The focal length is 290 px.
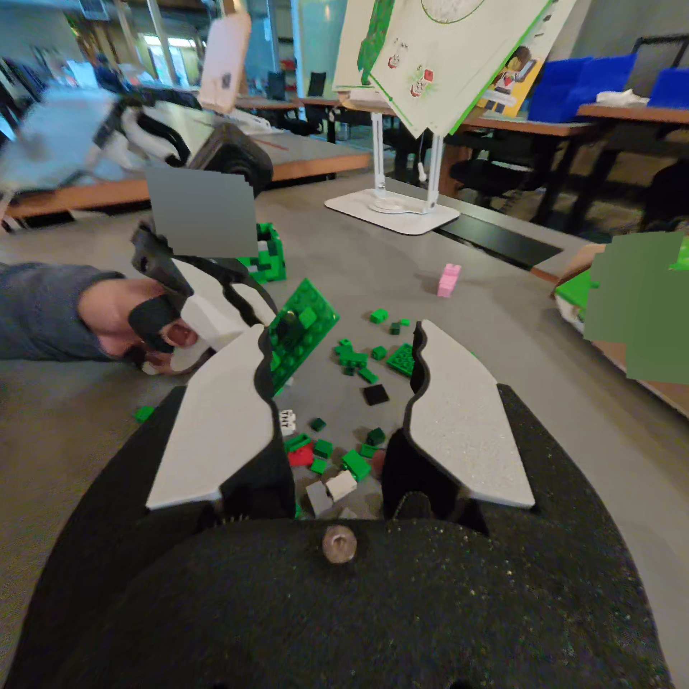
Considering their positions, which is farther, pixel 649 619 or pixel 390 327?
pixel 390 327

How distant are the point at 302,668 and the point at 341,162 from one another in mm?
832

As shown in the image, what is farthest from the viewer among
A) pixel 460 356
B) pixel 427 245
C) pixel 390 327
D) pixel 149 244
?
pixel 427 245

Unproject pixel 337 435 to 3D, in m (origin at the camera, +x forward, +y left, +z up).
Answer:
(0.205, 0.005, -0.064)

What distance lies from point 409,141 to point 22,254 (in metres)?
2.253

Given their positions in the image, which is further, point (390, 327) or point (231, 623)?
point (390, 327)

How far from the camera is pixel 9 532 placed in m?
0.157

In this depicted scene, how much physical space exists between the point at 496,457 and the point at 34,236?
661 millimetres

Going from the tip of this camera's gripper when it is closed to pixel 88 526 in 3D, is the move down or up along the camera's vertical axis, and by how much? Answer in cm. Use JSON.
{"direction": "down", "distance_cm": 4.4}

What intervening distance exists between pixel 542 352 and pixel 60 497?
377mm

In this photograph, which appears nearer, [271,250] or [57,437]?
[57,437]

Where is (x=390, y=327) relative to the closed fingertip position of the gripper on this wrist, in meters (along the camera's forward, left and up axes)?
(0.150, -0.048, 0.008)

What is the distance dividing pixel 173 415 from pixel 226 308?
0.100 m

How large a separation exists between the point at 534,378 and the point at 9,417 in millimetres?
407

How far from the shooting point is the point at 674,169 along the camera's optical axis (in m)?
1.307

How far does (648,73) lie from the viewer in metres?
1.672

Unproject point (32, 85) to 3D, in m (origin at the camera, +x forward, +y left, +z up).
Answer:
(2.711, 2.930, 2.428)

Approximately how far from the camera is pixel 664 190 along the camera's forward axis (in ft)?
4.311

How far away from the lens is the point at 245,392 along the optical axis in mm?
86

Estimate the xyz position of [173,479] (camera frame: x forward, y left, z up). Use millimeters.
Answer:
(64, 38, -30)

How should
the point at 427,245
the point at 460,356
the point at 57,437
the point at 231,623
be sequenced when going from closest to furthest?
the point at 231,623
the point at 460,356
the point at 57,437
the point at 427,245

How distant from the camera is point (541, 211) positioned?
1691 mm

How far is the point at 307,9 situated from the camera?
477.6cm

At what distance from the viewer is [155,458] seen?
0.068 metres

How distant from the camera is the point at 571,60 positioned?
1.240 metres

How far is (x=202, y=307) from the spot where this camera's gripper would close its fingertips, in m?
0.077

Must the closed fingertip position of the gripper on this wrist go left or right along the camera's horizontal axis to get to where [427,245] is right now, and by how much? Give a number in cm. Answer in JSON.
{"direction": "right", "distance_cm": 12.9}
